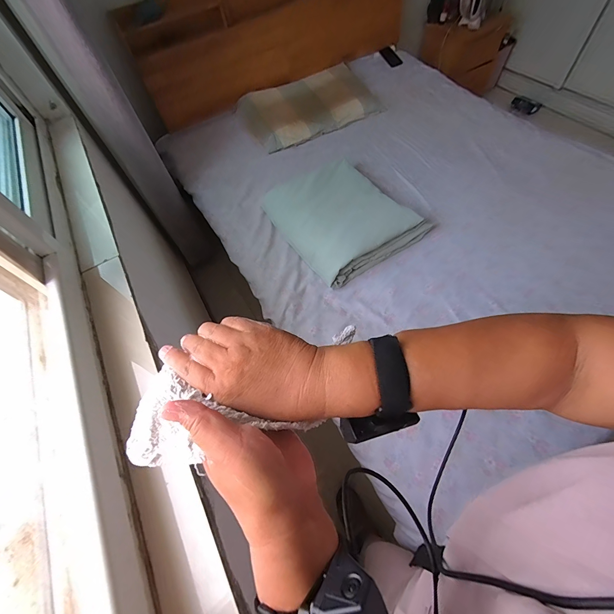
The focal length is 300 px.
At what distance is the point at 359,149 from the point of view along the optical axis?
1.372m

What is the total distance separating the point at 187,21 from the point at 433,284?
1.534 m

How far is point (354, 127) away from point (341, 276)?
2.857 feet

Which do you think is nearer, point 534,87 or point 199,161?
point 199,161

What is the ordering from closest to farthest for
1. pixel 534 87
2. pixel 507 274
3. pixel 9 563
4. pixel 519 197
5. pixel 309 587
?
pixel 309 587
pixel 9 563
pixel 507 274
pixel 519 197
pixel 534 87

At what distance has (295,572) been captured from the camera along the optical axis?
0.188 m

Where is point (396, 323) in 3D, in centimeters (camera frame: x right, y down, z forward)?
(28.7, 5.3, 98.4)

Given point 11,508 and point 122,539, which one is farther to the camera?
point 11,508

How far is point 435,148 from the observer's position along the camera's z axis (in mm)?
1322

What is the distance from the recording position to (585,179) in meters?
1.141

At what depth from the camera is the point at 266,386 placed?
23.8 cm

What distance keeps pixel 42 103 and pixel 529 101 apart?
2.621 metres

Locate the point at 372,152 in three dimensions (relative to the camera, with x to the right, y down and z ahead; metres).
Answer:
(0.294, -0.690, 1.361)

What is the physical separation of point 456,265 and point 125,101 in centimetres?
123.6

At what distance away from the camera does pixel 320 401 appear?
0.777 feet

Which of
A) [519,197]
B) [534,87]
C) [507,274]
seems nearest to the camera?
[507,274]

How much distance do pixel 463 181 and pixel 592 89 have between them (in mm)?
1394

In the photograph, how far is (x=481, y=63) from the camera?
6.407 ft

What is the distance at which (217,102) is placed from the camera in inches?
63.09

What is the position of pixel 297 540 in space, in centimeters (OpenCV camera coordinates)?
(-0.6, 14.9, 19.4)

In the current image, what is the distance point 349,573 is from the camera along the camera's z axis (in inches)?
6.72

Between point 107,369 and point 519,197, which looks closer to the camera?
point 107,369

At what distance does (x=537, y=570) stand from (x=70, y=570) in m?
0.466
